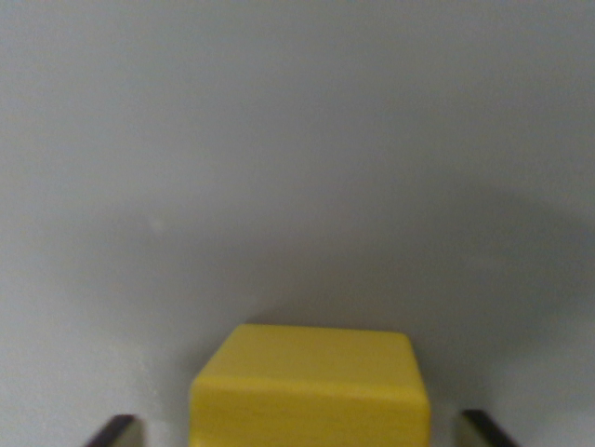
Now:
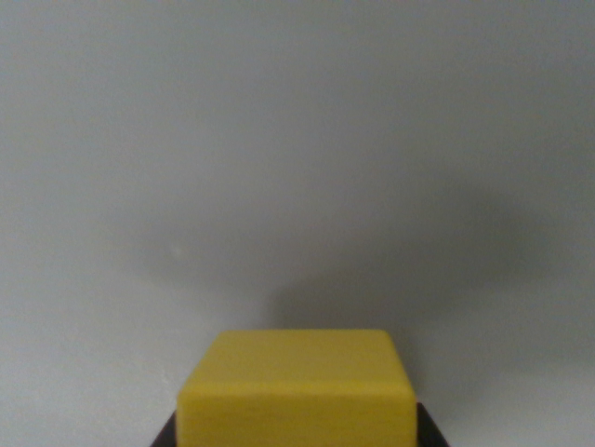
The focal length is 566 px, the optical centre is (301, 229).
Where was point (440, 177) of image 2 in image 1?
[447, 146]
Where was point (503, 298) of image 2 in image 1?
[517, 280]
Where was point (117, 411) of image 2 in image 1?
[91, 406]
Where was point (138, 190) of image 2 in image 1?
[112, 162]
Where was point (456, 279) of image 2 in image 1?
[465, 260]
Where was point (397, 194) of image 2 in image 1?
[400, 165]
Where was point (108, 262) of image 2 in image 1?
[80, 242]
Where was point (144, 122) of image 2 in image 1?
[119, 86]
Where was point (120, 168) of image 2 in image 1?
[92, 137]
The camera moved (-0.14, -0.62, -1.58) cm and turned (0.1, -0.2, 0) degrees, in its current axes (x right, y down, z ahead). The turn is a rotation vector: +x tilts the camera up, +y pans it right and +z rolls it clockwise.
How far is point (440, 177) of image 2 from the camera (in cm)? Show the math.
Same point in image 1: (447, 146)
Lens distortion: small
Corrected for the turn = (447, 146) rotated by (-0.1, 0.2, 0) degrees = (449, 147)
Shift in y = 147 - 177 = -30 px
Pixels from centre = 147 - 229 = -82 px
Depth = (focal length * move down - pixels from centre * move ahead) / shift = (566 * (-0.62) - (-82) * (-1.58)) / (-30) = (-350.92 - 129.56) / (-30) = -480.48 / (-30) = 16.0 cm
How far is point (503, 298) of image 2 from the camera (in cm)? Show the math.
Same point in image 1: (517, 280)
Lens distortion: small
Corrected for the turn = (517, 280) rotated by (-0.1, 0.2, 0) degrees = (519, 281)
Shift in y = 281 - 298 = -17 px
Pixels from centre = 281 - 229 = 52 px
Depth = (focal length * move down - pixels from centre * move ahead) / shift = (566 * (-0.62) - 52 * (-1.58)) / (-17) = (-350.92 - (-82.16)) / (-17) = -268.76 / (-17) = 15.8 cm
